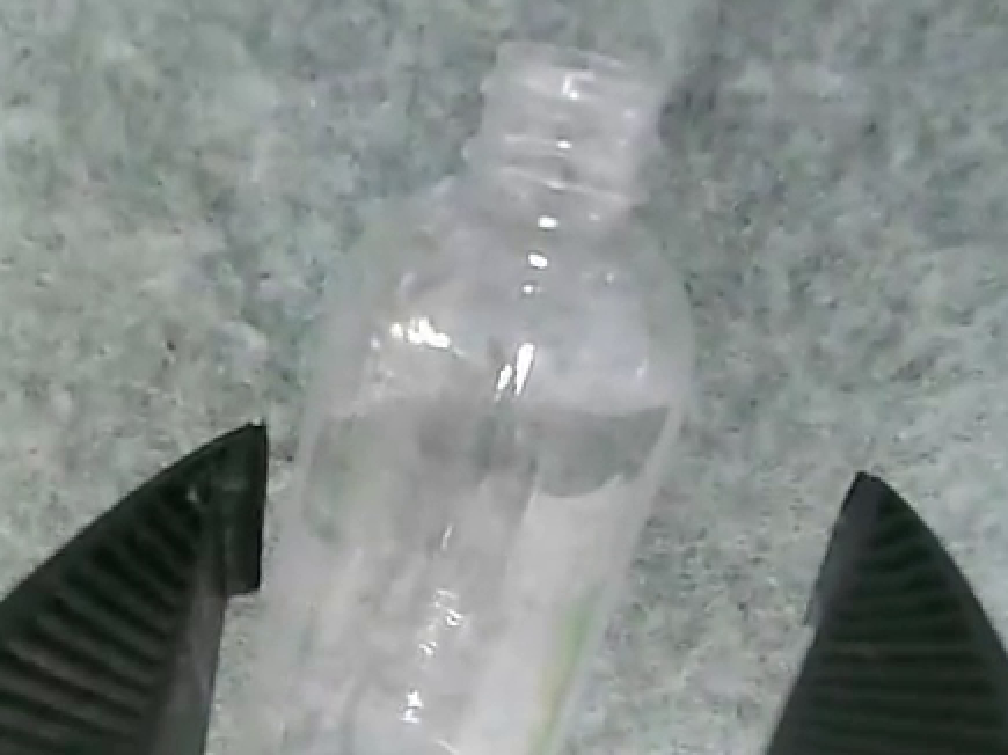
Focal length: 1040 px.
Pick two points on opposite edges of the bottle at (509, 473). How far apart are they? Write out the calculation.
True size ~ 5.2 cm
Endpoints: (302, 426), (650, 506)
Size in the image = sqrt((650 - 302)**2 + (506 - 426)**2) = 357 px
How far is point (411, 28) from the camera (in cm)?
12.9
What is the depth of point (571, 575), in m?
0.148
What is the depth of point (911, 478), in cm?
15.5
